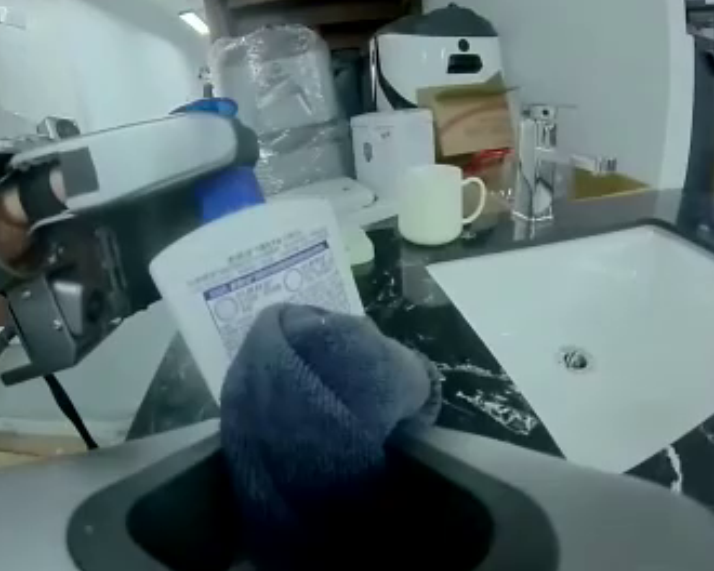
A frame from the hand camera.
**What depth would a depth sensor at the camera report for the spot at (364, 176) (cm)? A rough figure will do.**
120 cm

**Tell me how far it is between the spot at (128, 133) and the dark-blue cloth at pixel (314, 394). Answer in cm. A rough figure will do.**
12 cm

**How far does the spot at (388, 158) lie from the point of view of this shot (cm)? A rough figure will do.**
102 cm

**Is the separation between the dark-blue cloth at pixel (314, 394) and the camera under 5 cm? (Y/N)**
N

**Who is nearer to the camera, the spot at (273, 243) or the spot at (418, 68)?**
The spot at (273, 243)

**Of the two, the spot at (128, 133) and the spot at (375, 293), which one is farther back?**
The spot at (375, 293)

